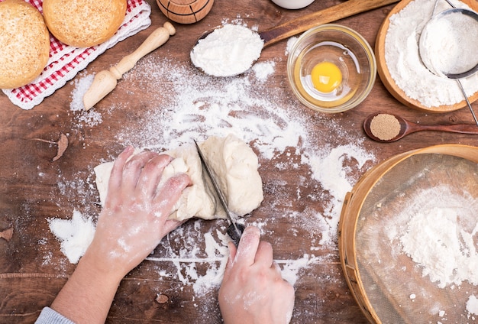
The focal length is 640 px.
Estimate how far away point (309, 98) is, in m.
0.85
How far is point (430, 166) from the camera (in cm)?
84.5
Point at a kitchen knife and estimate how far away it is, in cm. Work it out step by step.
Pixel: (230, 215)
Edges: (195, 140), (238, 243)
Apparent size = sqrt((238 - 195)^2 + (243 - 140)^2) = 112 px
True size: about 14.3 cm
Distance from the camera = focal length * true size / apparent size = 640 * 14.3 / 112 = 81.7 cm
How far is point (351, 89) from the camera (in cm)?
86.3
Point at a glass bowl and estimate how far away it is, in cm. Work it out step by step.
Pixel: (327, 66)
Edges: (289, 53), (373, 84)
Apparent size = sqrt((373 - 289)^2 + (84 - 53)^2) = 90 px
True size: about 11.9 cm
Distance from the camera = focal length * true size / apparent size = 640 * 11.9 / 90 = 84.6 cm
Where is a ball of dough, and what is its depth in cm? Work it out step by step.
Pixel: (201, 191)
Edges: (96, 182), (259, 177)
Apparent size = sqrt((259 - 96)^2 + (182 - 177)^2) = 163 px
True size: about 20.9 cm
Distance from the camera = focal length * true size / apparent size = 640 * 20.9 / 163 = 82.1 cm
